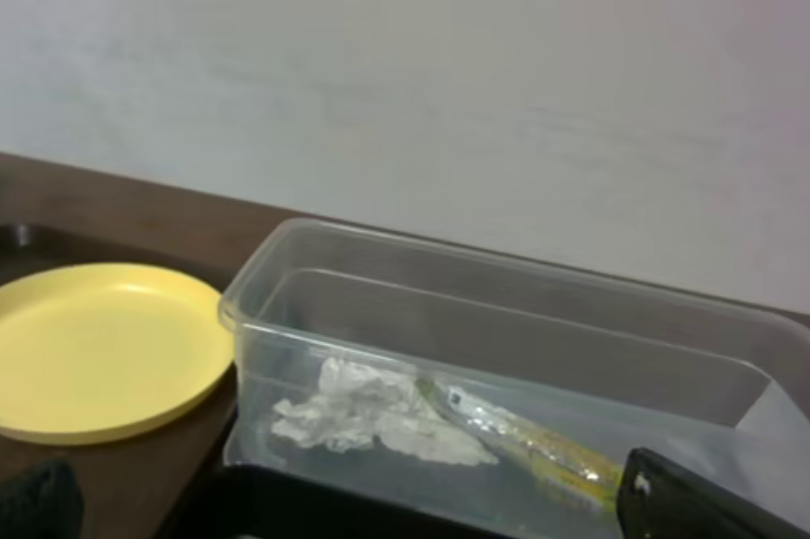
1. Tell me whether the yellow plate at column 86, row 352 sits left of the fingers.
yes
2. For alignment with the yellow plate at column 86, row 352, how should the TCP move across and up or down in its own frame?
left 17.1 cm, then down 11.3 cm
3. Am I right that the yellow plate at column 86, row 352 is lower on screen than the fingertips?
no
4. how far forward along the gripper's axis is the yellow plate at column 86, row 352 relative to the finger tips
roughly 24.5 cm
